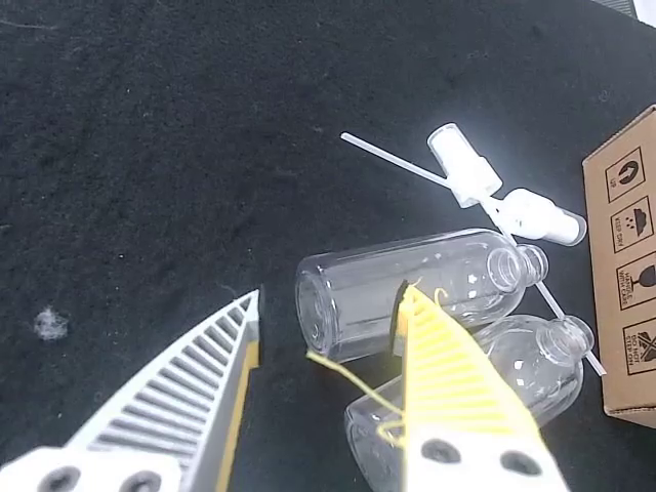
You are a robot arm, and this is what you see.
**Work out how far the surface at 499,450 is from the camera's viewpoint. I need it in centimeters. Round it.**
8 centimeters from the camera.

**distance from camera to the surface at 240,101? I need it in centimeters. Round it.**
The camera is 24 centimeters from the surface at 240,101.

**Which is nearest the camera out of the surface at 260,289 and the surface at 357,217?**
I'd say the surface at 260,289.

**Estimate how far from the lens the surface at 303,296 is. I need it in centimeters. Round it.**
It's roughly 18 centimeters from the lens.

**How far is the surface at 632,111 from me, looking through this camera? I need it in centimeters. Round it.**
Maybe 32 centimeters.

